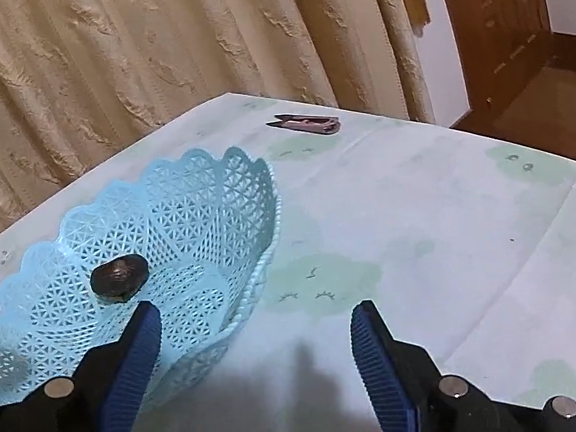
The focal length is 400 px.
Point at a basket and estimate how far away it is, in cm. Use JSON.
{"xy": [192, 200], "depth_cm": 28.7}
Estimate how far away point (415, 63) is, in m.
0.89
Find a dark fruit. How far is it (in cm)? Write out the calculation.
Location: (119, 278)
Edge pixels: (112, 260), (130, 298)
Size in pixels = √((130 - 112)² + (298 - 260)²) = 42 px
Physical size ≈ 2.9 cm
Distance from the camera = focal length · physical size / size in pixels = 400 · 2.9 / 42 = 27.6 cm
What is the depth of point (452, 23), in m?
1.19
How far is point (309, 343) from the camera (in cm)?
18.2
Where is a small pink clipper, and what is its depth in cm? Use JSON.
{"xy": [306, 123], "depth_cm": 37.8}
